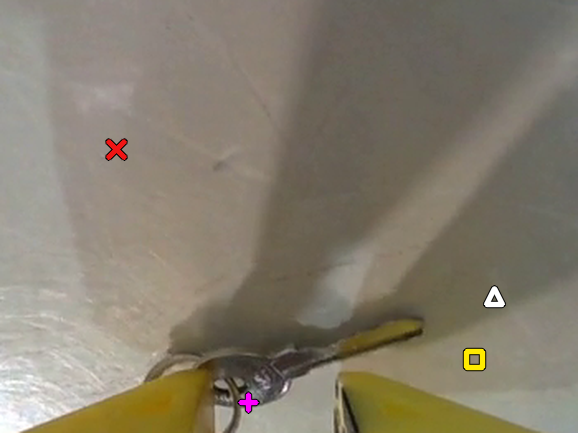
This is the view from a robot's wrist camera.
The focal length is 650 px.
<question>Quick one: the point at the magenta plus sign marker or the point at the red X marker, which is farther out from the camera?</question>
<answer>point at the magenta plus sign marker</answer>
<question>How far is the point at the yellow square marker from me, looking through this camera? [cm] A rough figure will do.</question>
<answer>9</answer>
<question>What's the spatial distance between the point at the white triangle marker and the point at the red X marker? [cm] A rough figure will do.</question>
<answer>5</answer>
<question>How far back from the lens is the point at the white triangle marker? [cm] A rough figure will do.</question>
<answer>9</answer>
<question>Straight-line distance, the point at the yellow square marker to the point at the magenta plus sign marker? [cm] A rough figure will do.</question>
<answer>3</answer>
